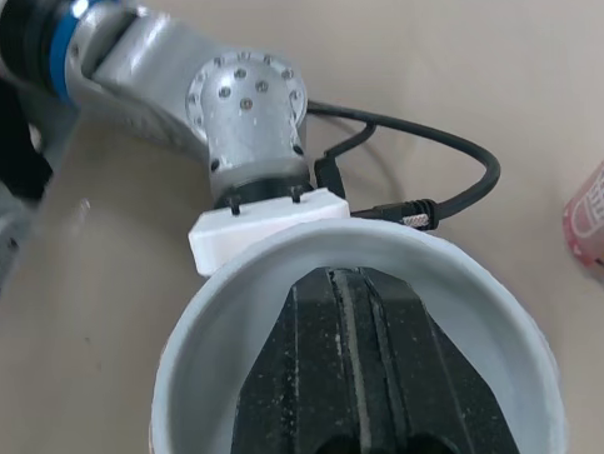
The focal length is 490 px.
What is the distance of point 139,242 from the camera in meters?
0.251

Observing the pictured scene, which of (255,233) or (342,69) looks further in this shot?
(342,69)

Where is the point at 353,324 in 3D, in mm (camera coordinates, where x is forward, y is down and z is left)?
(70, 14, -7)

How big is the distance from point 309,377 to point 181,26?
20.9cm

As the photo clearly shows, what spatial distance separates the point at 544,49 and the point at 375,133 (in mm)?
137

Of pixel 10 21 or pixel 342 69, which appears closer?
pixel 10 21

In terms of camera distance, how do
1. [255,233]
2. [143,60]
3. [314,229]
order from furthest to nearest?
[143,60], [255,233], [314,229]

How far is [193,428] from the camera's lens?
0.079 metres

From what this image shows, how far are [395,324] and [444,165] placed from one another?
0.727 feet

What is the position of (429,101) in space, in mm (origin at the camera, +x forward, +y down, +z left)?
(295, -75, -77)

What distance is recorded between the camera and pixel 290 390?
0.196 feet

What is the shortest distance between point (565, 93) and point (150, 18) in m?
0.245

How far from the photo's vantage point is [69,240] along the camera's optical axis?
0.251 meters

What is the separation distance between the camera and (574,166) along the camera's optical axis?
276 millimetres

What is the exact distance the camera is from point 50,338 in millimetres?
226

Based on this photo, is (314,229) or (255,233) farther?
(255,233)

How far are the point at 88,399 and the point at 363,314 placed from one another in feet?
0.613

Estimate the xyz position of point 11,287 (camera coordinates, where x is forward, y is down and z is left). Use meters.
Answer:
(0.238, 0.030, 0.143)

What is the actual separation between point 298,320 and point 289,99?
16.3 centimetres

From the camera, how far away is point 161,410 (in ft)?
0.252

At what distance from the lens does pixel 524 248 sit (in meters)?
0.253

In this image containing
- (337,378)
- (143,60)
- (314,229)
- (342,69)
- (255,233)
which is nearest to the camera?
(337,378)

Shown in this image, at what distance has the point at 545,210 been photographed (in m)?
0.264
